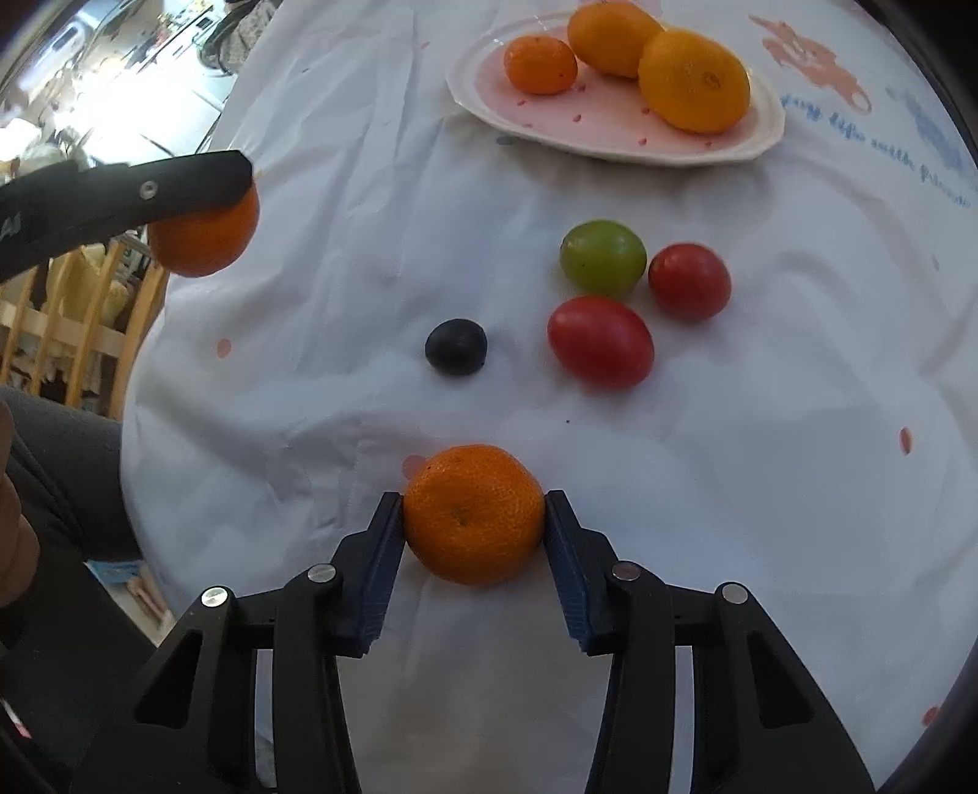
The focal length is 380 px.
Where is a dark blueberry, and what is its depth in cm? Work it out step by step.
Pixel: (456, 346)
Edges: (424, 348), (487, 348)
Size in pixels = 487 - 424 = 63 px
Actual size ≈ 2.5 cm
Distance = focal length × actual size / size in pixels = 380 × 2.5 / 63 = 15.1 cm
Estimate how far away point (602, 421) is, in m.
0.128
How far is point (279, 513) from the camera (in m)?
0.144
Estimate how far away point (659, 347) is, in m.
0.127
